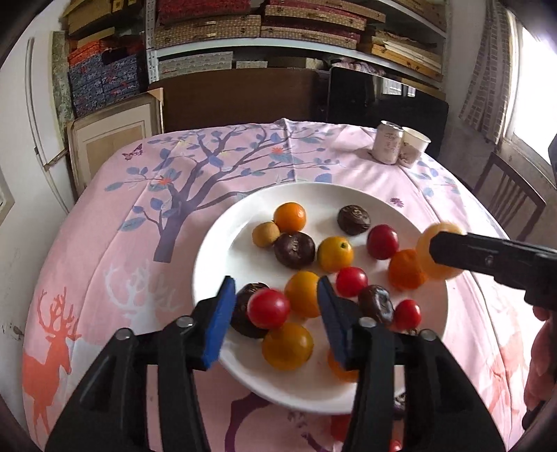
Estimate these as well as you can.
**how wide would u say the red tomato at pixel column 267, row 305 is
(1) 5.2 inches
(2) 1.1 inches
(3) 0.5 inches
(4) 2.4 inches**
(2) 1.1 inches

